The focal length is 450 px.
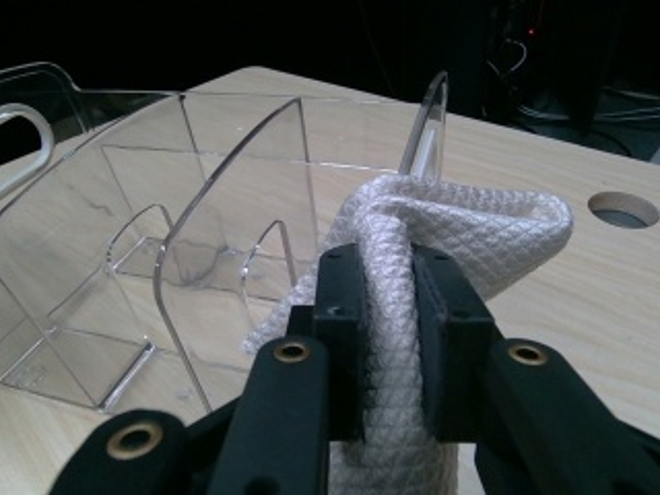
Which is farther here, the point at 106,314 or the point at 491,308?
the point at 106,314

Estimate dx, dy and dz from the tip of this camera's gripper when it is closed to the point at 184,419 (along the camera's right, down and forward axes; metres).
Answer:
(-0.089, 0.084, 0.129)

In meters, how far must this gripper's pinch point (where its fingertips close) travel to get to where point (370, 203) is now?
0.02

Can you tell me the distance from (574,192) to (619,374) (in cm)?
17.6

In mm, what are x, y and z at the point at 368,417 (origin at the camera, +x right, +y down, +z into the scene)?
(7, 31, 80)

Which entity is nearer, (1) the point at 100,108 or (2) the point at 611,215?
(1) the point at 100,108

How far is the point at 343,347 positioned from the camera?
7.4 centimetres

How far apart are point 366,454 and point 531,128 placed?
1917 millimetres

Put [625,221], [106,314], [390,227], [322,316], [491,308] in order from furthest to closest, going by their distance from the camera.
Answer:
[625,221] → [106,314] → [491,308] → [390,227] → [322,316]

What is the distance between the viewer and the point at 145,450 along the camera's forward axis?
0.06 meters

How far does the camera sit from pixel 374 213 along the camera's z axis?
110 millimetres

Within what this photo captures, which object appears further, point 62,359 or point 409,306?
point 62,359

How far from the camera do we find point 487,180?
38.9 centimetres

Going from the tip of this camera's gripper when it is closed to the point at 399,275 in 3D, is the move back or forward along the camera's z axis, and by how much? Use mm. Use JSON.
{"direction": "back", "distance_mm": 19}

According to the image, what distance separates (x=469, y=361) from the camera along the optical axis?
72 millimetres

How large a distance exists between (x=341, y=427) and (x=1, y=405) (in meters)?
0.27

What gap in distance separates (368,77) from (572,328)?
1487 millimetres

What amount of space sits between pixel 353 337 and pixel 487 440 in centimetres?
2.6

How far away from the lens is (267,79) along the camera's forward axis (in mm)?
637

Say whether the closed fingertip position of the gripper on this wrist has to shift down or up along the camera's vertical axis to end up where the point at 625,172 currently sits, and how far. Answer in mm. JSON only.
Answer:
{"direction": "up", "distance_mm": 74}

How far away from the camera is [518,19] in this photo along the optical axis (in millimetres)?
1717

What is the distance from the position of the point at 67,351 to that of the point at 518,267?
0.924 ft

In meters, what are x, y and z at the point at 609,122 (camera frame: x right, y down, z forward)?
(1.124, -0.502, 1.771)

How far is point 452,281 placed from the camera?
84 mm

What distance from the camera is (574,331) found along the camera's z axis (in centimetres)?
26.1

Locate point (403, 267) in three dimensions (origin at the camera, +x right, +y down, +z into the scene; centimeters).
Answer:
(1.6, 0.4, 9.5)

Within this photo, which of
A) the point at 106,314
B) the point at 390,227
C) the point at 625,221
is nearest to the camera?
the point at 390,227
